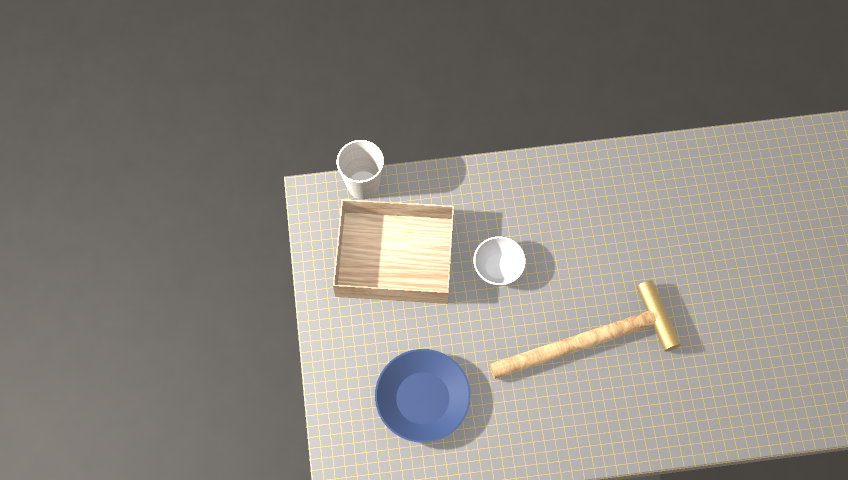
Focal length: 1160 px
Does the gap between the lens and the bin near x=393, y=251 exceed 1 m? Yep.
Guess how far the bowl near x=499, y=260 is from the lens. About 1.85 m.
I want the one farther from the camera, the point at x=289, y=267 or the plate near x=422, y=395. The point at x=289, y=267.
I need to know: is the point at x=385, y=252 nearer the camera than the point at x=252, y=322 is? Yep.
Quick one: depth of the cup near x=361, y=167? About 1.90 m.
